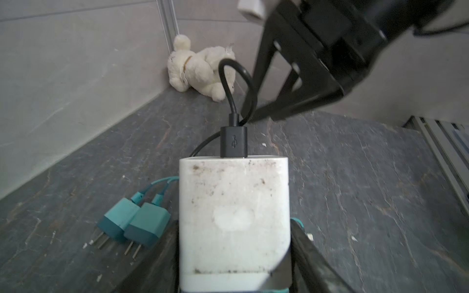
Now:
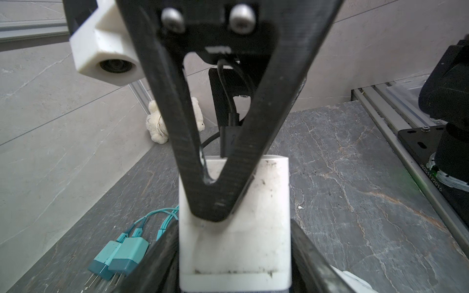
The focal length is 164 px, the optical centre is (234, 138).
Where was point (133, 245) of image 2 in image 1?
[156, 217]
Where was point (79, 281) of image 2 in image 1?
[82, 230]
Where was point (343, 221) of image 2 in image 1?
[404, 274]
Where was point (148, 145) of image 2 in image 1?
[161, 86]
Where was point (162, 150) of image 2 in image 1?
[180, 100]
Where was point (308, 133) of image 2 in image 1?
[361, 149]
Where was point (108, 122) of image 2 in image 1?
[125, 42]
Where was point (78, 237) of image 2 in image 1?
[76, 172]
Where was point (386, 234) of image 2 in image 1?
out of view
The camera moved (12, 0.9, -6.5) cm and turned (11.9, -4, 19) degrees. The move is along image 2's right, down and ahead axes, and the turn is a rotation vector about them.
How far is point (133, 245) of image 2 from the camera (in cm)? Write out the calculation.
Same point in image 1: (156, 217)
Lens distortion: small, but non-square pixels can throw off triangulation
Depth ≈ 27.4 cm
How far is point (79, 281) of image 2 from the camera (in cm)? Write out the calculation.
Same point in image 1: (82, 230)
Lens distortion: small, but non-square pixels can throw off triangulation
Depth ≈ 28.6 cm
